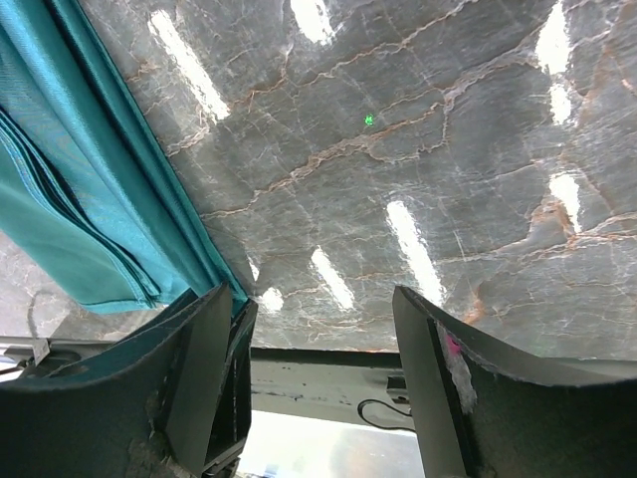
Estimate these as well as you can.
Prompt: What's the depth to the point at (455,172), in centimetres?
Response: 14.3

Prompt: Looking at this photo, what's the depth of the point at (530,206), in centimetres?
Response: 14.5

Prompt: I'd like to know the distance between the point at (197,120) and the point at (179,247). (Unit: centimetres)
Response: 7.7

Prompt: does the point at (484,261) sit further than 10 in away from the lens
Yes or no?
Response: No

